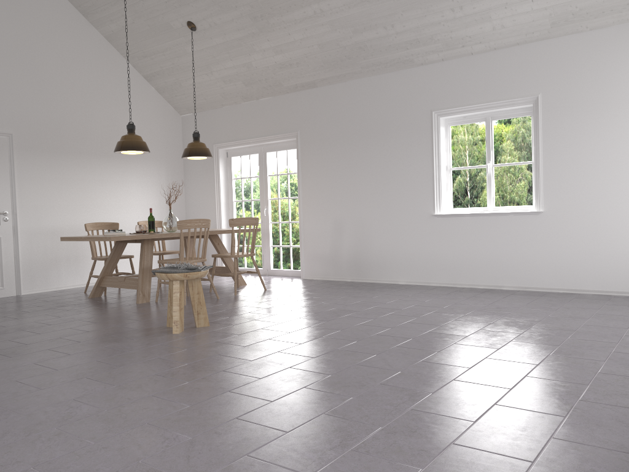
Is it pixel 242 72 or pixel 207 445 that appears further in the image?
pixel 242 72

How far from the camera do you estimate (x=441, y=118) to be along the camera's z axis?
648cm

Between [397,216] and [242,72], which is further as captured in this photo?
[242,72]

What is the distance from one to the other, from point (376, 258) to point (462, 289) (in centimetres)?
125

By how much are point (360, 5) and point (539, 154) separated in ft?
8.34

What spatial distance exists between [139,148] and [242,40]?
81.0 inches

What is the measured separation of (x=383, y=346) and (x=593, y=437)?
5.50ft

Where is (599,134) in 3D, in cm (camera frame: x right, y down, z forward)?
(284, -101, 543)

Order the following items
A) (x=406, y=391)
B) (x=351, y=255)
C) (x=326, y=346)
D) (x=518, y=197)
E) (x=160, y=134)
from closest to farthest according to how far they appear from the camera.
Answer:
(x=406, y=391), (x=326, y=346), (x=518, y=197), (x=351, y=255), (x=160, y=134)

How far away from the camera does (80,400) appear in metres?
2.76

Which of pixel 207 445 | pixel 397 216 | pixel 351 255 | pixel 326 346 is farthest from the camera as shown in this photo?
pixel 351 255

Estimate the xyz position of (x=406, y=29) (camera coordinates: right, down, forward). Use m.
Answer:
(1.03, -2.32, 6.13)

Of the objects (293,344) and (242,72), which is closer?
(293,344)

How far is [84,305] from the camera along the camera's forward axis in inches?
233

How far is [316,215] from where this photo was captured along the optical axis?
7.56m

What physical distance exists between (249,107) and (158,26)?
5.48 feet

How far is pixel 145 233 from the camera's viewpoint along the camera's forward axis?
6.37 meters

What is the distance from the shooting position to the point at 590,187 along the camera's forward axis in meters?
5.50

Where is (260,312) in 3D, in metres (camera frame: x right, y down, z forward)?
(-0.51, 0.72, 5.13)

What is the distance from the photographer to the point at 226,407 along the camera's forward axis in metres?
2.59

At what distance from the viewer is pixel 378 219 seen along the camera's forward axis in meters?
6.98

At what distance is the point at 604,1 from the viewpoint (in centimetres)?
512

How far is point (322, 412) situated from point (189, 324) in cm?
246
